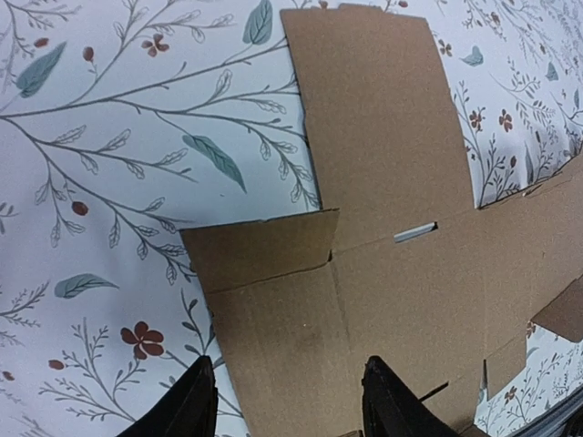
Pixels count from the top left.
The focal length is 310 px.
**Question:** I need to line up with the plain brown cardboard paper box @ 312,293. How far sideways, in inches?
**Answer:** right by 0.4 inches

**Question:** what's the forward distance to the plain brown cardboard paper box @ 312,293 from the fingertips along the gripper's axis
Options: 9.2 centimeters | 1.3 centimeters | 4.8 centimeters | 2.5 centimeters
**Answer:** 4.8 centimeters

